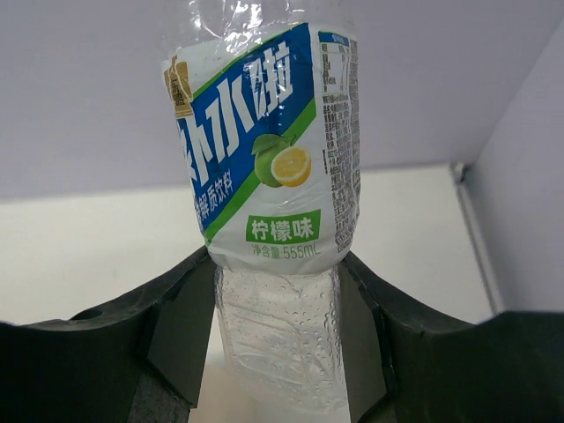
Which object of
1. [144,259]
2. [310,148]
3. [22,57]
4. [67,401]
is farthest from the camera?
[144,259]

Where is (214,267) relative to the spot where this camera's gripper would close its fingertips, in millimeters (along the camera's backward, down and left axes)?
(15, 4, 23)

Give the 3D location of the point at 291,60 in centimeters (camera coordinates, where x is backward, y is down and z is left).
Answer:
(-9.6, -4.1, 0.0)

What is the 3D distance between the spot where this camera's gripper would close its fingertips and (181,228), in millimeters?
428

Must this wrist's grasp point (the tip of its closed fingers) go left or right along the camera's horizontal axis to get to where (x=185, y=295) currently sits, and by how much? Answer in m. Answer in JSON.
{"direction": "left", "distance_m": 0.025}

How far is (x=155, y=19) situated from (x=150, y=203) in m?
0.316

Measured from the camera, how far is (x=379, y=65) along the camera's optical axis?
0.381 m

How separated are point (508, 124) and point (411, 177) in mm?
150

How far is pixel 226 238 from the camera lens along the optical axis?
114 mm

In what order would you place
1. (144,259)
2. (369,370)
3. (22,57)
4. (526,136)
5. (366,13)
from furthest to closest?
1. (144,259)
2. (526,136)
3. (22,57)
4. (366,13)
5. (369,370)

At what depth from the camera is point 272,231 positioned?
0.111 m

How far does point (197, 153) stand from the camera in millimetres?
107

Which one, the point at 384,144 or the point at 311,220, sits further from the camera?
the point at 384,144

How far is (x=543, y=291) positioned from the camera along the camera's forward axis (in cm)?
40.2

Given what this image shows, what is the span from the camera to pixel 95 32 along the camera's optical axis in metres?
0.337

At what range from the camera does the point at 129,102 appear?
41.6 cm

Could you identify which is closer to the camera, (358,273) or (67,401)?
(67,401)

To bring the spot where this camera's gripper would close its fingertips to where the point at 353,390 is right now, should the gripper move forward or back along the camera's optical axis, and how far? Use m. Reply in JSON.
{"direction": "back", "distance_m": 0.049}

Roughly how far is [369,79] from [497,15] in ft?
0.438

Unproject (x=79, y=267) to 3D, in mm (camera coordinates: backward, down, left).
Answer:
(-529, 90, 325)

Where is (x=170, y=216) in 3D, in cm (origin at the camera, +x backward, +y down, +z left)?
(-55.6, 1.2, 19.2)

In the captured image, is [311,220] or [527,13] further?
[527,13]

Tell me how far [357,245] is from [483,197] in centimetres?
20.9

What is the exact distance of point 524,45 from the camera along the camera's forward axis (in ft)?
1.187

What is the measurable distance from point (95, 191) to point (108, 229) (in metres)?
0.077

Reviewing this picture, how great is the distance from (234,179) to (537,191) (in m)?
0.425

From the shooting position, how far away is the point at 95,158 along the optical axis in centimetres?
50.7
